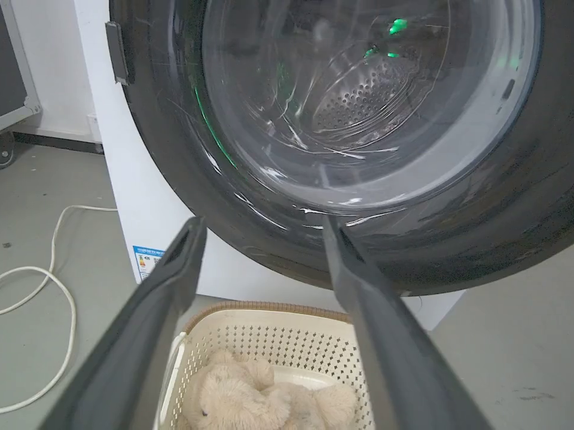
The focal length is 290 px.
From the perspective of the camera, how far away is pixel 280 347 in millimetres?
483

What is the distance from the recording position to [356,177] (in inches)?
16.24

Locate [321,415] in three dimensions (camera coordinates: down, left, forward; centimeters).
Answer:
(27.0, -4.6, 39.6)

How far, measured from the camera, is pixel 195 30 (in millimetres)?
309

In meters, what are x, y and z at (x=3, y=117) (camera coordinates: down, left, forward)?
(-0.302, 0.882, 0.823)

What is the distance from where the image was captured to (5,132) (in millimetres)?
872

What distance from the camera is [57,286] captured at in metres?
0.584

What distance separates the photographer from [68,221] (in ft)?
2.432

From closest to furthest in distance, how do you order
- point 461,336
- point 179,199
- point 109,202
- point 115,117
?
point 115,117 → point 179,199 → point 461,336 → point 109,202

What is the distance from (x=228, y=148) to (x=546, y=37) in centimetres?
36.0

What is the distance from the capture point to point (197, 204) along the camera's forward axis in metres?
0.397

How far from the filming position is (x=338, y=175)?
16.56 inches

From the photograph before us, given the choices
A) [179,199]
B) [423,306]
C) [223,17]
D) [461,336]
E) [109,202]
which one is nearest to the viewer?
[223,17]

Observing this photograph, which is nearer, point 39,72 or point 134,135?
point 134,135

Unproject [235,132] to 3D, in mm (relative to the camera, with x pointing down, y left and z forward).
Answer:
(-113, 72, 395)

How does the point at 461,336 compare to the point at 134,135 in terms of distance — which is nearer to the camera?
the point at 134,135

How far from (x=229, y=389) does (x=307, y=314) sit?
146 mm

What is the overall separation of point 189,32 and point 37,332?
58.0 centimetres

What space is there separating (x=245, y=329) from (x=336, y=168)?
286mm

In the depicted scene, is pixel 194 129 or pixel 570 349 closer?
pixel 194 129

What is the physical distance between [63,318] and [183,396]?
0.333 metres

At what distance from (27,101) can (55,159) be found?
207mm

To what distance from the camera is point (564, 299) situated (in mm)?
760
